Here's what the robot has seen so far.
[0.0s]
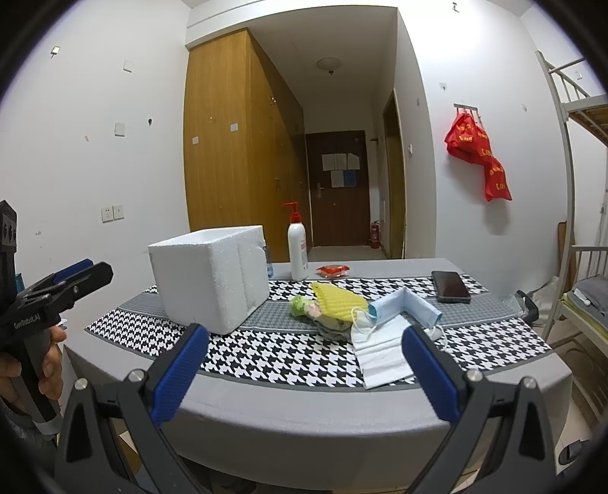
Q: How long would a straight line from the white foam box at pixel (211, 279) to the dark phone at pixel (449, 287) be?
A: Roughly 19.2 inches.
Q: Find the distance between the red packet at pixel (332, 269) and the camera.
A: I'd say 23.7 inches.
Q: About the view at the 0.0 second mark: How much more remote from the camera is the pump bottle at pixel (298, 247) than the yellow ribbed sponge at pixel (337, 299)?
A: My estimate is 9.8 inches.
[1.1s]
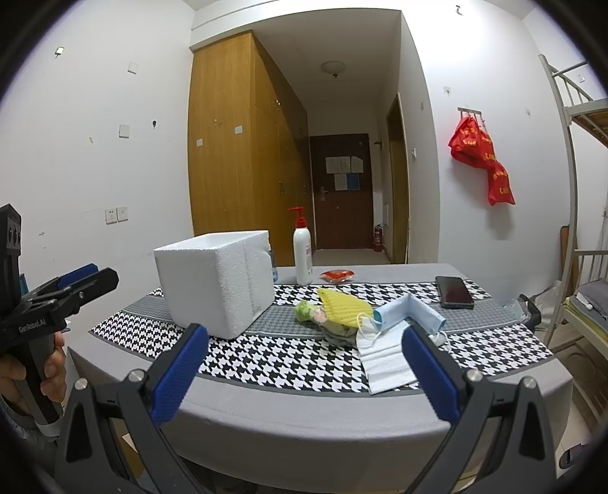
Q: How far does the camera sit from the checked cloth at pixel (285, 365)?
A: About 12.2 inches.
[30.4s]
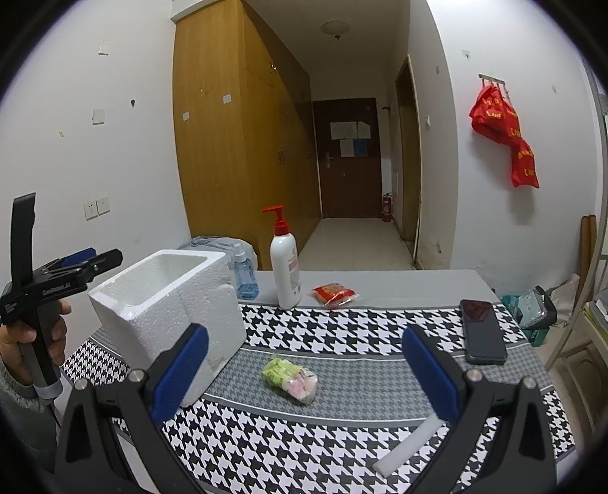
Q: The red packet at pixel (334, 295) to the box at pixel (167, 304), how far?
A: roughly 12.1 inches
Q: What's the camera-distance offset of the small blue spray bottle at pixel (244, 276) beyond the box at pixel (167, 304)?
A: 10.6 inches.
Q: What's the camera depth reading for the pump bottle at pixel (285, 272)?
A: 16.9 inches from the camera.
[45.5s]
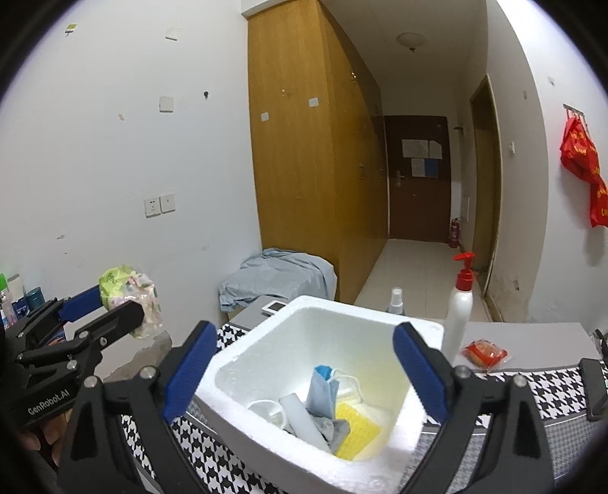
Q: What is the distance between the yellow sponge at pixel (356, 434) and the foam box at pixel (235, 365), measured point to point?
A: Roughly 6.5 inches.
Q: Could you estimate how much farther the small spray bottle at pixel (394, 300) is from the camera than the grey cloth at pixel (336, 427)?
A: 5.6 inches behind.
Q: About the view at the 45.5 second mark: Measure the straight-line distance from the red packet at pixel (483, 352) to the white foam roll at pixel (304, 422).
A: It comes to 13.1 inches.
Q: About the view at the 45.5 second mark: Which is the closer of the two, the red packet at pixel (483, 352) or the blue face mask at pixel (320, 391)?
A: The nearer one is the blue face mask.
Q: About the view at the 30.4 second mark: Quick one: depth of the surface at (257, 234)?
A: Roughly 63.6 inches from the viewpoint.
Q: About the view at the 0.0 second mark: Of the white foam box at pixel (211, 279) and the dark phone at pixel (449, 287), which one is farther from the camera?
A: the dark phone
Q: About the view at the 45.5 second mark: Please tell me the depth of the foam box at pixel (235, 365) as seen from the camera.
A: The foam box at pixel (235, 365) sits about 7.4 inches away.
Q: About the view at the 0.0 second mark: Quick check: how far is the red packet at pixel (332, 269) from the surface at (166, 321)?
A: They're about 16.6 inches apart.
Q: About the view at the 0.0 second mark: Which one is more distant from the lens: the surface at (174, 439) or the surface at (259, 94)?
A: The surface at (259, 94) is more distant.
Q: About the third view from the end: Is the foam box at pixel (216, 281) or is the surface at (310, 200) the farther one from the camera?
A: The surface at (310, 200), it's more distant.
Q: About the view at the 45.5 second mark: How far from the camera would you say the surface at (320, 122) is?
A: 48.3 inches from the camera.
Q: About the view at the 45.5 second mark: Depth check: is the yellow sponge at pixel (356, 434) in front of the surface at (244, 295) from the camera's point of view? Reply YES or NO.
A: YES
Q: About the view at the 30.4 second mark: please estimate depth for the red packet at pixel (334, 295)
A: The camera is 17.6 inches from the red packet at pixel (334, 295).
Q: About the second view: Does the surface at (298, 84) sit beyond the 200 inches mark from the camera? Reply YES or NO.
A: NO
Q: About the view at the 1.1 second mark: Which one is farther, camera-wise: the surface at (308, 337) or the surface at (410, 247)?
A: The surface at (410, 247) lies farther out.
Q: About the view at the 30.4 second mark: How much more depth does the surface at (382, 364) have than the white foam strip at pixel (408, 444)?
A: Just about 5.2 inches.
